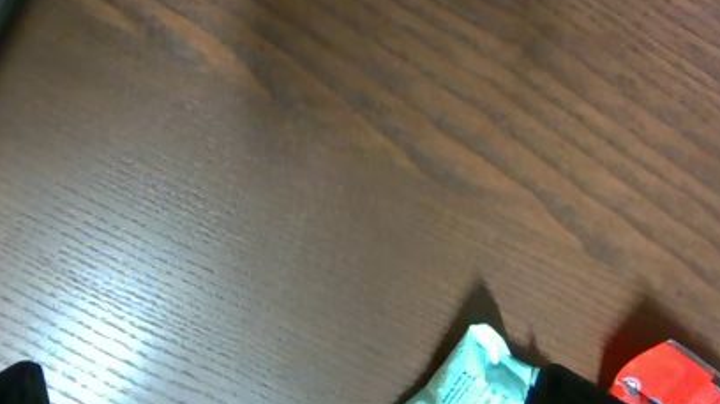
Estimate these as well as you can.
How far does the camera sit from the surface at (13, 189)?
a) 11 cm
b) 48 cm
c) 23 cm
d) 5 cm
c
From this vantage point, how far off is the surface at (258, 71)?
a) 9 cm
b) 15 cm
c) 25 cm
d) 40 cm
c
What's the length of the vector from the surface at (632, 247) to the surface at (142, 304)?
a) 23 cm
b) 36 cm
a
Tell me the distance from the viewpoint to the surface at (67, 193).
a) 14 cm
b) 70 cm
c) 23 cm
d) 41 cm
c
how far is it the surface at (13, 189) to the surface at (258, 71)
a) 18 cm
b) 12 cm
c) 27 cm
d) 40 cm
b
